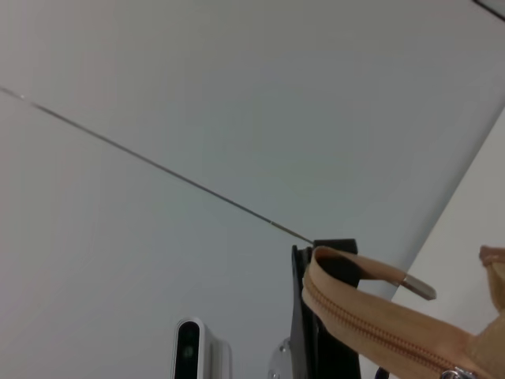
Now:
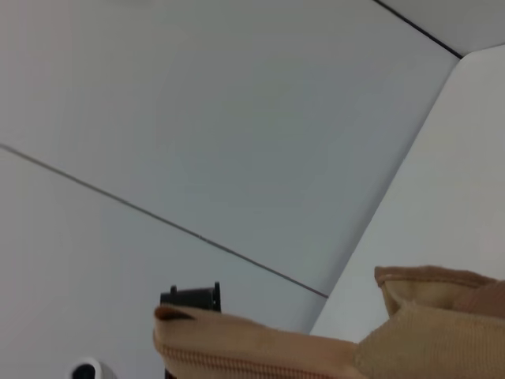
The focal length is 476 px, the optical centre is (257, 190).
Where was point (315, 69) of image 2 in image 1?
[389, 56]
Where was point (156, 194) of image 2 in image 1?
[231, 181]
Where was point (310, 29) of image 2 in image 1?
[385, 17]
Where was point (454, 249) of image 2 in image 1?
out of view
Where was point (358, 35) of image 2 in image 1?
[435, 20]
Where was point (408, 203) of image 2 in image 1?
[485, 192]
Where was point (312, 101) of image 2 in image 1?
[385, 89]
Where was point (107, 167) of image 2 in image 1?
[187, 156]
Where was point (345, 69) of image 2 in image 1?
[420, 55]
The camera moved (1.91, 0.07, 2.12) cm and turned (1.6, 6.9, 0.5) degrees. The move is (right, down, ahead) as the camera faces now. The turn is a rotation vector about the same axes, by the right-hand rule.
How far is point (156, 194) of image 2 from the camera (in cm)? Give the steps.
Match in image 1: (231, 181)
Lens distortion: small
Without the rotation = (231, 181) rotated by (-1.6, -6.9, -0.5) degrees = (173, 195)
Shift in x = 173 − 156 = 17 px
Pixels from centre = 173 − 257 = -84 px
Depth = (focal length × move right − pixels from centre × move ahead) ÷ shift = (476 × 1.91 − (-84) × 2.12) ÷ 17 = (909.16 − (-178.08)) ÷ 17 = 1087.24 ÷ 17 = 64.0 cm
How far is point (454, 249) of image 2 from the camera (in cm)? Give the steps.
Match in image 1: out of view, so can't triangulate
Estimated depth ≈ 50.5 cm
